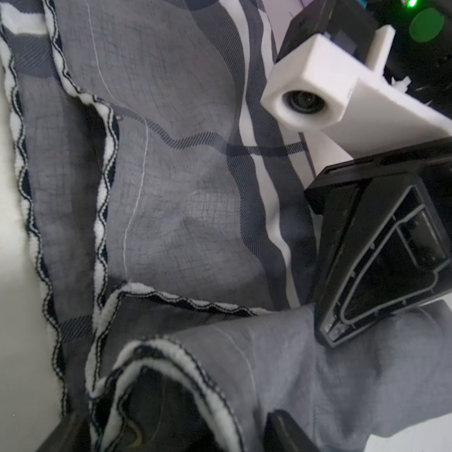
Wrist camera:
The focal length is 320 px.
Up or down, in the image from the gripper's camera, to point the fingers at the fabric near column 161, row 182?
Up.
How far forward is the fabric, measured from the fingertips along where the gripper points? Give it in inches.
Roughly 3 in.
